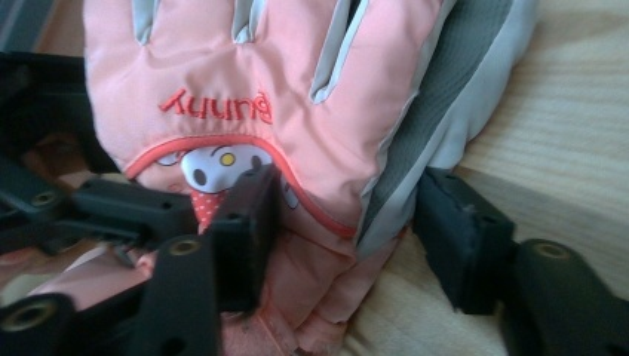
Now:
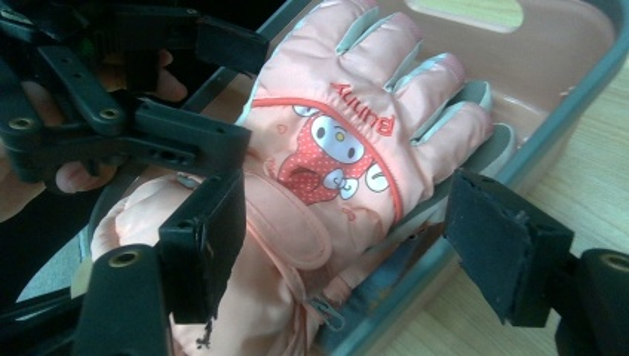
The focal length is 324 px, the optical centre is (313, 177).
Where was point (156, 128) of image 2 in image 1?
moved
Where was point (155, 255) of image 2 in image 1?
on the gripper
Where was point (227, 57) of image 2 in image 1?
moved
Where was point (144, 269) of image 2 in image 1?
on the gripper
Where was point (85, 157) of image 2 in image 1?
moved
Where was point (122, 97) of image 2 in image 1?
moved
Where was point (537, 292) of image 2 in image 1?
on the gripper
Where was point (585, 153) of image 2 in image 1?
out of view
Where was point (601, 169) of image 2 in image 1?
out of view
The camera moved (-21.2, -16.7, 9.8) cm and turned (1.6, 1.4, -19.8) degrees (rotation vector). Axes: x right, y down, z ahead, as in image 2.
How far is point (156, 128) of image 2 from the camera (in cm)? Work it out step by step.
Same point in image 1: it moved, so can't triangulate
Depth ≈ 11.8 cm
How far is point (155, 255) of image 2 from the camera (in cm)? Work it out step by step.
Same point in image 1: it moves with the camera, so can't triangulate
Depth ≈ 6.0 cm
